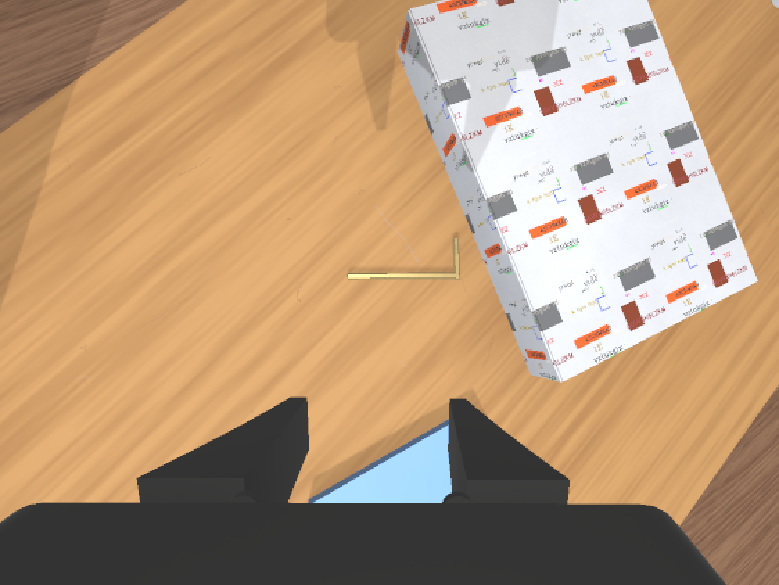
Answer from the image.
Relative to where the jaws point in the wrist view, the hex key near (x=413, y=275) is two centimetres up.
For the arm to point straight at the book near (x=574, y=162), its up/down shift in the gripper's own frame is eight centimetres up.
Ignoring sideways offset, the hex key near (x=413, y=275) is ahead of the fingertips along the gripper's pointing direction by eleven centimetres.
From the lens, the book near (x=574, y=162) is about twenty-one centimetres away.
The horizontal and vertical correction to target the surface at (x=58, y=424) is fifteen centimetres to the left and three centimetres down.
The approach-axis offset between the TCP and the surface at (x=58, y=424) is seven centimetres.
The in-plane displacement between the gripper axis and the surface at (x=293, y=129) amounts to five centimetres to the left and ten centimetres up.
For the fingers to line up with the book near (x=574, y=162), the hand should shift nine centimetres to the right.
